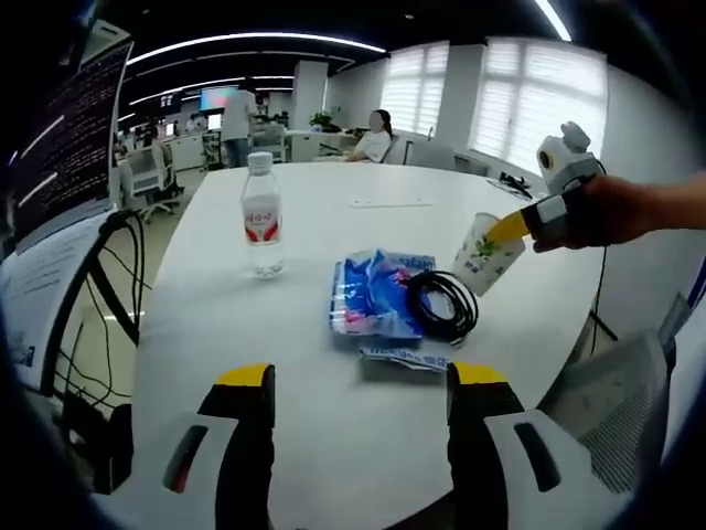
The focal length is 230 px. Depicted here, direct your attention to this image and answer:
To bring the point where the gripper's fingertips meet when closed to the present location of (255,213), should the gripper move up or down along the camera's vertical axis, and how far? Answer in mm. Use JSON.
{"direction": "up", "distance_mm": 112}

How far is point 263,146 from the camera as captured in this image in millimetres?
2660

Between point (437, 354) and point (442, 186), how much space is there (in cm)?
91.6

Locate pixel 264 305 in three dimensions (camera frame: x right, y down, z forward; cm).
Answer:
(-12.8, 5.6, 28.8)

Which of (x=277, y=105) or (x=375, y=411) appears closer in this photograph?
(x=375, y=411)

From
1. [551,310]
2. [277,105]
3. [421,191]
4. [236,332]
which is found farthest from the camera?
[277,105]

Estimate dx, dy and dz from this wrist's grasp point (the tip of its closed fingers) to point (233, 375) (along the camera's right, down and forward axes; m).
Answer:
(-0.054, -0.001, -0.041)

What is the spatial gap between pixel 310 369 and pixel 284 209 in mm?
429

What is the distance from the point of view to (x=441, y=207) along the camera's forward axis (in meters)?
0.72

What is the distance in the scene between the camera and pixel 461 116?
260.3 centimetres

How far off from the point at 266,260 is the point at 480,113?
330.9cm

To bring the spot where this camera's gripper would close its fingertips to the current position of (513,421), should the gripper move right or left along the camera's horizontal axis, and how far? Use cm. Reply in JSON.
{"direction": "right", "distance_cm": 5.5}

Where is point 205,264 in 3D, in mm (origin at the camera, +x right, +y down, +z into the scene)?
(-265, 2, 336)

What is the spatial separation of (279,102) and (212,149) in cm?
353.1

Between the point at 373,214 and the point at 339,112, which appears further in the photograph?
the point at 339,112

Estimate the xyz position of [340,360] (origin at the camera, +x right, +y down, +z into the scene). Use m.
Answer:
(-0.022, 0.106, 0.238)

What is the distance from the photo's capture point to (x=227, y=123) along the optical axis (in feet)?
6.36

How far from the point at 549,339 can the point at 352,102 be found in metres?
6.46

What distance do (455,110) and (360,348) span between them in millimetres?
3619

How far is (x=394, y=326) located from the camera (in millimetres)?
238

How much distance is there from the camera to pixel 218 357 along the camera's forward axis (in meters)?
0.21

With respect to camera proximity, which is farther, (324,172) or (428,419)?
(324,172)

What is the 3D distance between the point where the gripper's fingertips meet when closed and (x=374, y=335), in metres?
0.12

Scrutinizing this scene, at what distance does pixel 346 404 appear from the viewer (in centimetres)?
19.6

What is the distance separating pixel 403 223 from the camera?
1.822 ft

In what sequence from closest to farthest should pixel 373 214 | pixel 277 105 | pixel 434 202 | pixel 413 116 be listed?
pixel 373 214 → pixel 434 202 → pixel 413 116 → pixel 277 105

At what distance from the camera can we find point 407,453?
157 millimetres
